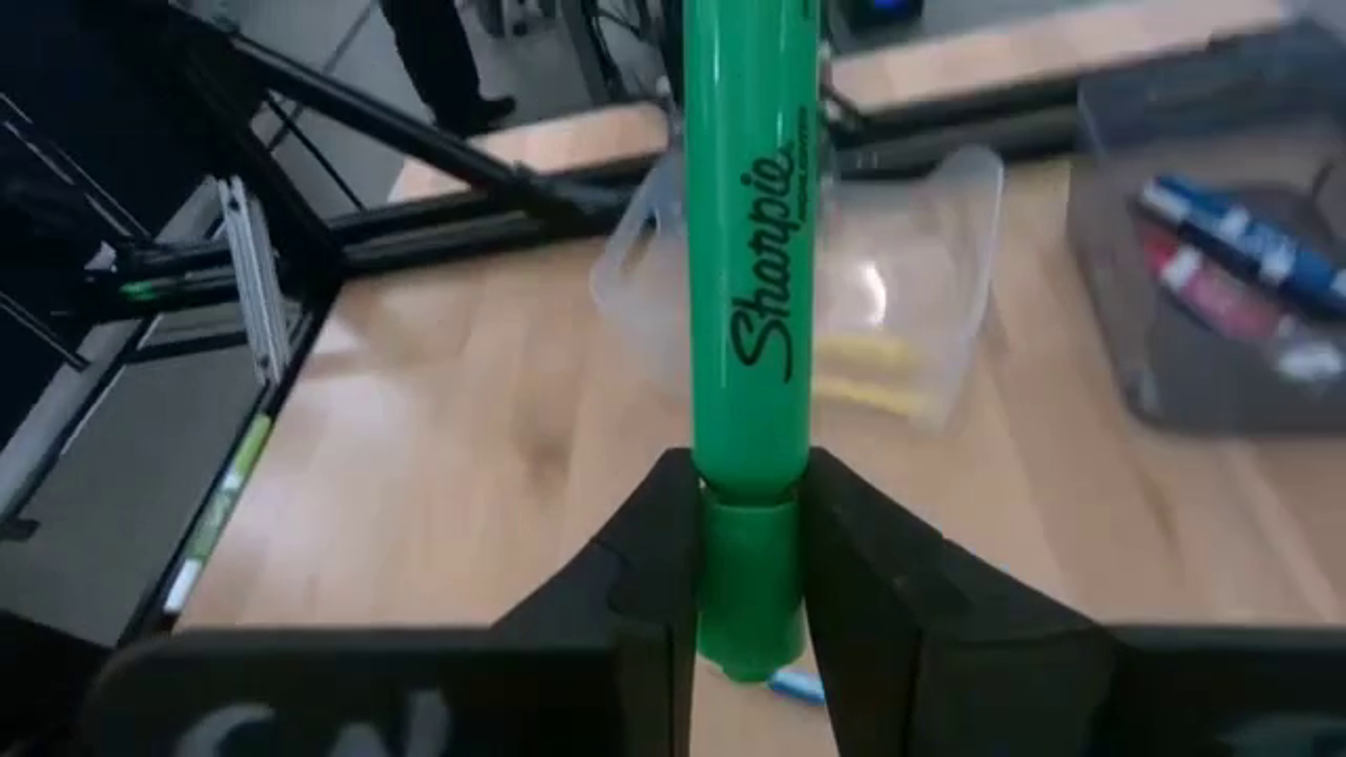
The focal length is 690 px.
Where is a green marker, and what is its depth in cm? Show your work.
Position in the image: (749, 295)
Edges: (691, 342), (813, 340)
Size in pixels = √((813 - 691)² + (342 - 340)²) = 122 px
Physical size ≈ 1.7 cm
Depth = focal length · physical size / size in pixels = 690 · 1.7 / 122 = 9.6 cm
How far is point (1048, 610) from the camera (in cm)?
6.1
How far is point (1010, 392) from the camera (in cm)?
35.7
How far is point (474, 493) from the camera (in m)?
0.397
